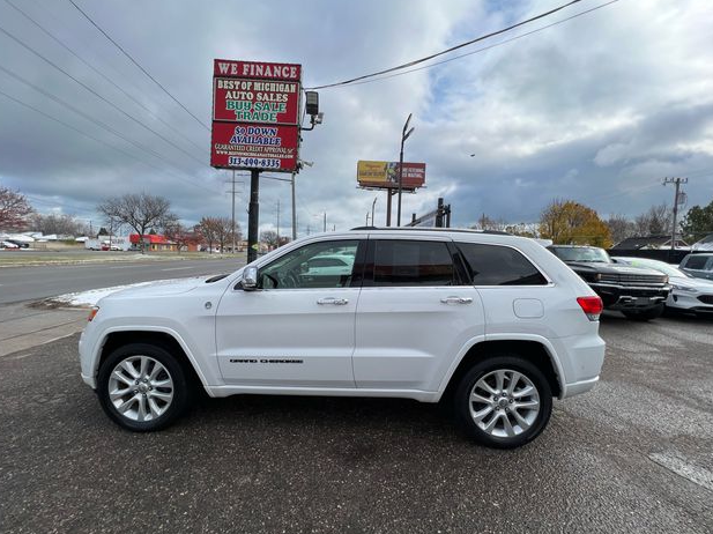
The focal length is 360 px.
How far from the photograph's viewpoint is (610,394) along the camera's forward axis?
13.4 ft

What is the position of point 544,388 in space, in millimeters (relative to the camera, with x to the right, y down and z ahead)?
(1513, 978, 2911)

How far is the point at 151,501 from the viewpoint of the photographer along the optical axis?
2.27 metres

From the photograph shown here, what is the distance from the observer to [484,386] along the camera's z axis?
295cm

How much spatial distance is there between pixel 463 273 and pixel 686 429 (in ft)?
8.56

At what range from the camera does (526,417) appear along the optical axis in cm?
295

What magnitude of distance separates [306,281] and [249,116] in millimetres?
8995

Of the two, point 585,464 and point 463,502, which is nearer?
point 463,502

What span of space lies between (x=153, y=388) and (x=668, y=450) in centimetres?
433

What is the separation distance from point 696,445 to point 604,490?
131 centimetres

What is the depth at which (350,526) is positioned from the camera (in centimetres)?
211

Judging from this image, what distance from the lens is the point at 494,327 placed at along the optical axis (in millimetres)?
2864

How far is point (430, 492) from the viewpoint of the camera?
2.39 metres

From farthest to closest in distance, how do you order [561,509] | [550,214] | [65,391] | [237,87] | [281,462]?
[550,214] → [237,87] → [65,391] → [281,462] → [561,509]

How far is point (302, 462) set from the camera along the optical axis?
8.81 feet

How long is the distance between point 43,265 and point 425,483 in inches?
1188

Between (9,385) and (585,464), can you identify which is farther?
(9,385)

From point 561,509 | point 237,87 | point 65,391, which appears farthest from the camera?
point 237,87

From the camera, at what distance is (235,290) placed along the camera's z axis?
3.01m

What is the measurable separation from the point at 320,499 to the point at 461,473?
1.02 m

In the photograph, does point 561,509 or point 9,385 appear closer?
point 561,509

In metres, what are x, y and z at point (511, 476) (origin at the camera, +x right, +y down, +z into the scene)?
(1.10, 1.49, 2.57)

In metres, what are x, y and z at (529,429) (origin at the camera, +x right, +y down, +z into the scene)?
(1.40, 1.31, 2.92)
